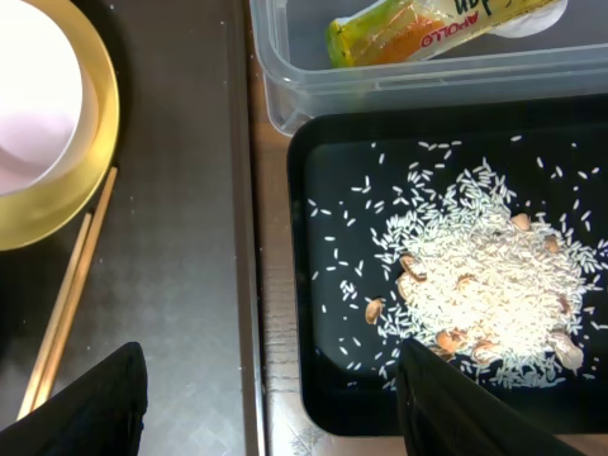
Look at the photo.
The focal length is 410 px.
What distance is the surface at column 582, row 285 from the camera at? approximately 27.9cm
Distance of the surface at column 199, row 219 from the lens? approximately 27.7cm
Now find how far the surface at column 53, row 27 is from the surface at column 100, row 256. approximately 14.7cm
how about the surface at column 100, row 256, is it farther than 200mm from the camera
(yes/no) yes
